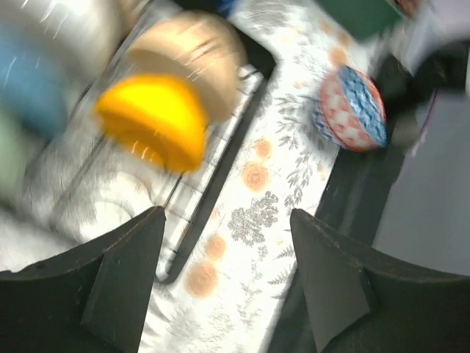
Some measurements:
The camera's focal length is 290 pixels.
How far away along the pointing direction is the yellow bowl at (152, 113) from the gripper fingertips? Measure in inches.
4 in
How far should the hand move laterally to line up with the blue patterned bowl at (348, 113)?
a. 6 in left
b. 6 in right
b.
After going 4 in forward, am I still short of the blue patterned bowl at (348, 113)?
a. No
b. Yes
b.
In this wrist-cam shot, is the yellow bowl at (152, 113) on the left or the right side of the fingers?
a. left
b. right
a.
